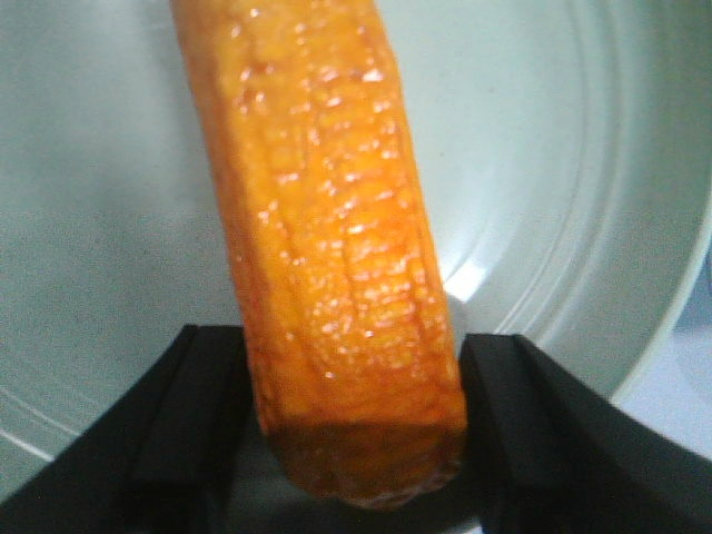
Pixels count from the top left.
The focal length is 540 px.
What's the camera depth reading for the spot at pixel (19, 151)? -> 117 millimeters
Find the depth of the spot at pixel (275, 303). -> 87 millimeters
is the spot at pixel (689, 178) more distant from the lens than the spot at pixel (368, 231)
(Y/N) -> Y
Seen from the camera, which is farther off, the spot at pixel (550, 425) or the spot at pixel (169, 154)? -> The spot at pixel (169, 154)
What distance is there between the spot at pixel (19, 151) and the spot at pixel (169, 154)? -> 30 millimeters
Distance of the spot at pixel (493, 83) from the lens? -> 133 millimeters
Could you work out the distance between the spot at pixel (493, 83) and the spot at pixel (275, 303)? -> 81 millimeters
Distance from the spot at pixel (689, 178) to the spot at pixel (550, 425)? -> 69 millimeters
